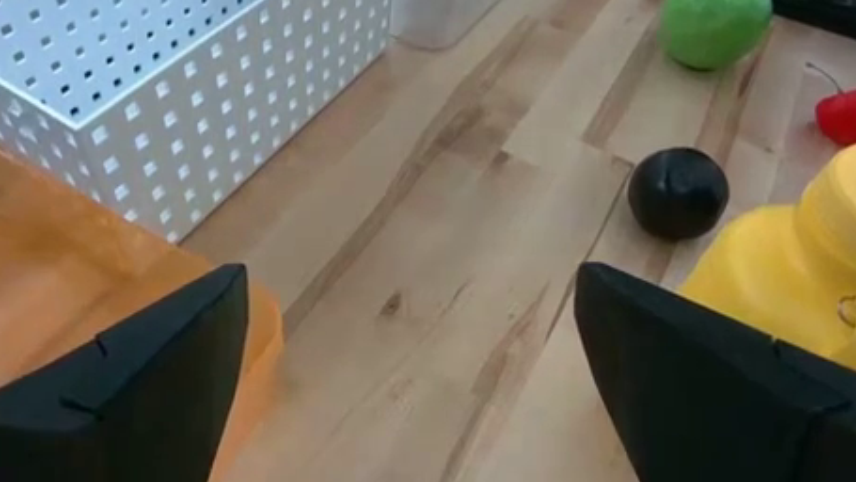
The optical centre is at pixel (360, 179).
With axes x right, y down, z forward, give the vector in meters that goes from the camera to the yellow bottle.
=> (0.149, 0.029, 0.191)
